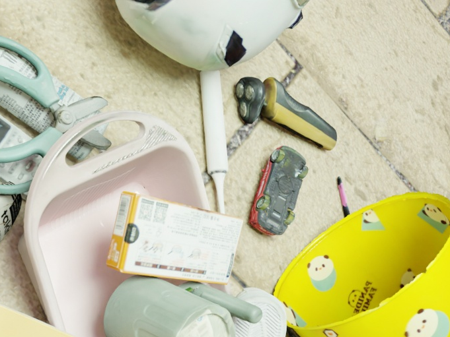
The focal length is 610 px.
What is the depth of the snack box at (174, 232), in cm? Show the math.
Edge pixels: (113, 229), (234, 258)
Actual size parallel to the image plane ≈ 12.6 cm
Size in the image = √((234 - 113)² + (258 - 229)²) = 124 px
Depth = focal length × actual size / size in the image = 610 × 12.6 / 124 = 62.0 cm
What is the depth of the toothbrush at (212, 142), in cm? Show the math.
Edge pixels: (209, 70), (220, 212)
Actual size parallel to the image plane ≈ 17.7 cm
Size in the image = √((220 - 209)² + (212 - 70)²) = 142 px
Depth = focal length × actual size / size in the image = 610 × 17.7 / 142 = 76.0 cm
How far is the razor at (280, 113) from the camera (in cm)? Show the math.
Edge pixels: (235, 95), (334, 128)
Actual size parallel to the image plane ≈ 14.0 cm
Size in the image = √((334 - 235)² + (128 - 95)²) = 104 px
Depth = focal length × actual size / size in the image = 610 × 14.0 / 104 = 82.1 cm
